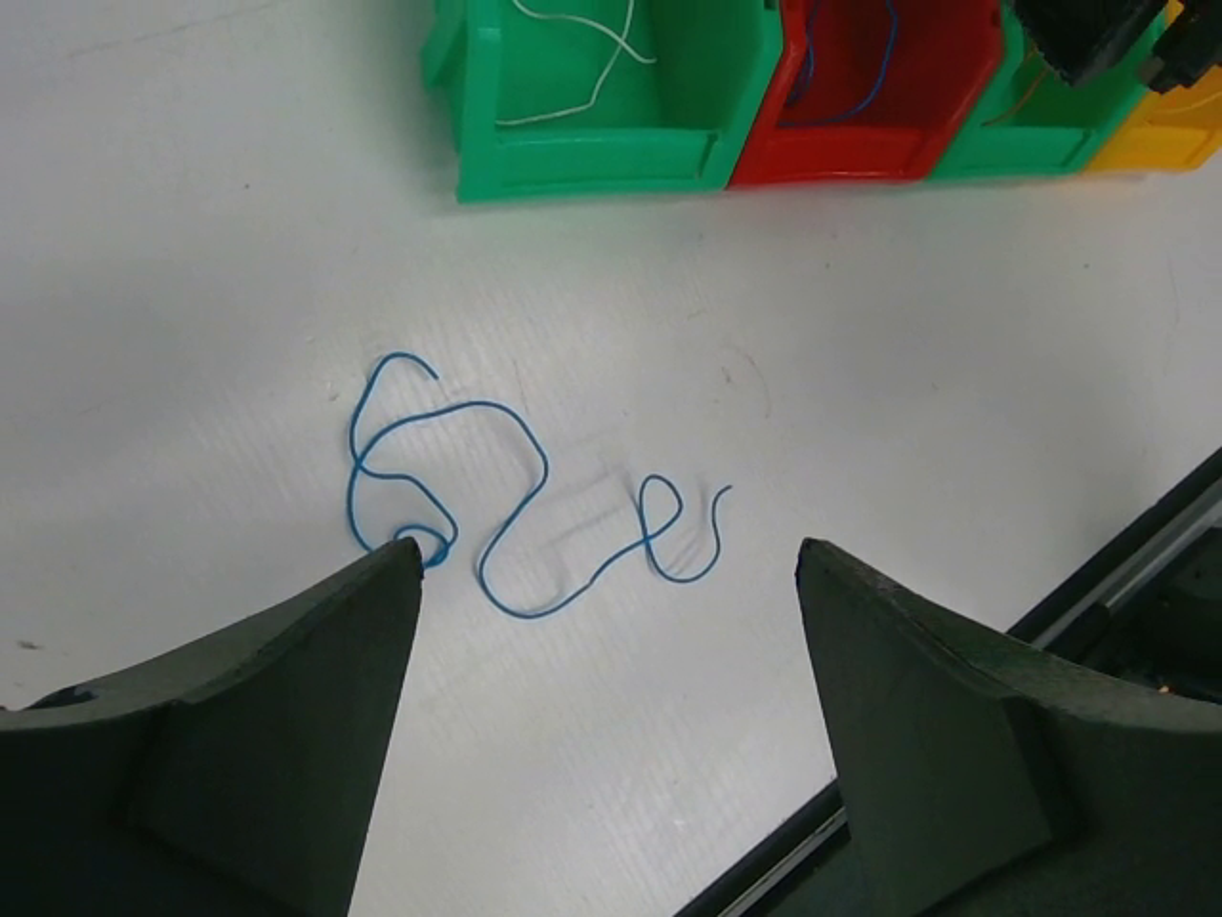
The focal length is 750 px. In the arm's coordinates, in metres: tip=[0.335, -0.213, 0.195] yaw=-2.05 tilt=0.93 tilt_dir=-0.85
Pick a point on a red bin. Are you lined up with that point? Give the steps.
Red bin: pixel (875, 85)
Where the gripper would land if lowered straight down: (423, 496)
Gap right in the picture ≈ 0.225 m
Gap up in the picture ≈ 0.205 m
Picture right, in the arm's axes = (cos(yaw), sin(yaw)) = (cos(-2.05), sin(-2.05)) = (-0.461, -0.887)
Picture up, in the arm's axes = (-sin(yaw), cos(yaw)) = (0.887, -0.461)
Move = gap right × picture right + gap up × picture up = 0.225 × (-0.461, -0.887) + 0.205 × (0.887, -0.461) = (0.078, -0.294) m
Target = tip + move = (0.335, -0.213) + (0.078, -0.294) = (0.413, -0.507) m
Length of the move = √(0.078² + (-0.294)²) = 0.304 m
Lined up (within 0.02 m)? 0.304 ≥ 0.02, so no
